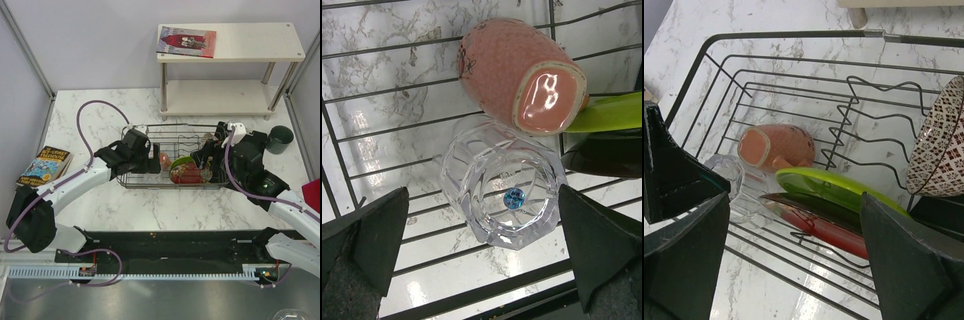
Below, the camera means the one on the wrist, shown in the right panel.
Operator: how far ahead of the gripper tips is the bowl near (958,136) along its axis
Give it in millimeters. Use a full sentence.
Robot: The fingertips would come level with the bowl near (958,136) after a forward move of 68mm.
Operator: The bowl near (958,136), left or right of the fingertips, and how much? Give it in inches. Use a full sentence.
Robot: Measured left/right from the fingertips, the bowl near (958,136) sits 4.8in to the right.
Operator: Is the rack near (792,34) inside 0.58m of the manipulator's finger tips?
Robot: yep
